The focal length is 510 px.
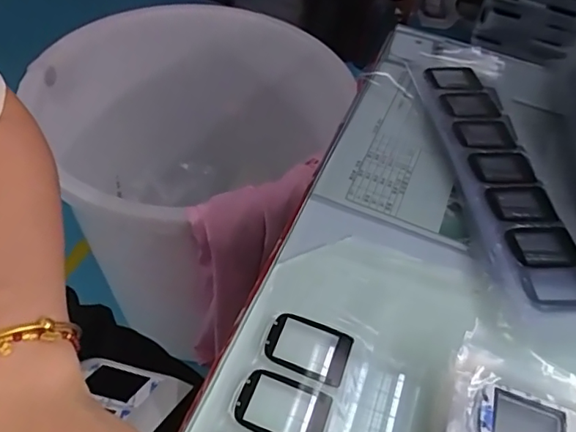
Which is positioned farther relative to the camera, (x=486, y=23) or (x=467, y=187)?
(x=486, y=23)

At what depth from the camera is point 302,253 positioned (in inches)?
14.66

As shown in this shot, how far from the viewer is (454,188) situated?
0.428 meters

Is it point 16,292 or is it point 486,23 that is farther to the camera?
point 486,23

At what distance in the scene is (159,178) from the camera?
46.97 inches

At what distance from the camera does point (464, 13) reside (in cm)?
243.8

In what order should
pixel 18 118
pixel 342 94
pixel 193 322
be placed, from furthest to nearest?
pixel 342 94
pixel 193 322
pixel 18 118

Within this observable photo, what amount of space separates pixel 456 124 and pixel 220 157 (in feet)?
2.352

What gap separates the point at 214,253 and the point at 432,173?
297 mm

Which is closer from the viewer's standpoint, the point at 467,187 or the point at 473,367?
the point at 473,367

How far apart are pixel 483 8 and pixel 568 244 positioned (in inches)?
84.42

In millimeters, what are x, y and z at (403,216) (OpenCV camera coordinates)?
(92, 0, 406)

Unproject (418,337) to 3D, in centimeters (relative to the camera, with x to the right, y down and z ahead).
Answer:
(8.4, 7.9, 33.2)

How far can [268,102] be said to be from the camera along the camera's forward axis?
999 millimetres

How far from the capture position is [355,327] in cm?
33.3

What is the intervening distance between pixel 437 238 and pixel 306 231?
0.103 m

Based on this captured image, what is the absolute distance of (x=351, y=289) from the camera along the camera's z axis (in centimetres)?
35.3

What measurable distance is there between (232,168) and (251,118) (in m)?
0.116

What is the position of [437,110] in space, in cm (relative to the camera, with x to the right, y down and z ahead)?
(14.0, -9.9, 47.3)

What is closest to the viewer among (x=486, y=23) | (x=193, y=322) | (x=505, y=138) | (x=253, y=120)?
(x=505, y=138)

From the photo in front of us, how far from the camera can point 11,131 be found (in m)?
0.354

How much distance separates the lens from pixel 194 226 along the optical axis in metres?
0.617

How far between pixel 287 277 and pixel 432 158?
0.182 m
